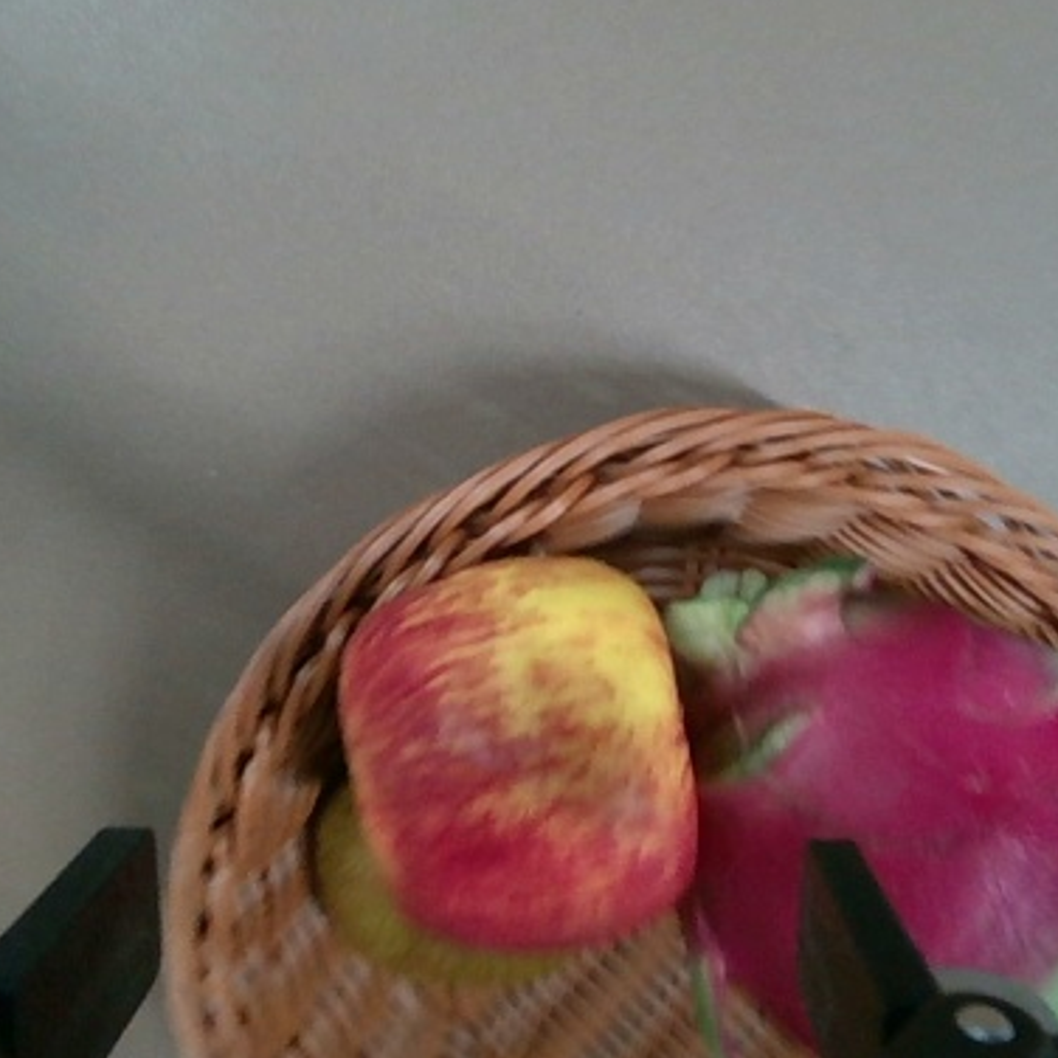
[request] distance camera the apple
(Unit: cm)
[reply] 17.2
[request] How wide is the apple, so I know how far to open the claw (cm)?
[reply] 5.7
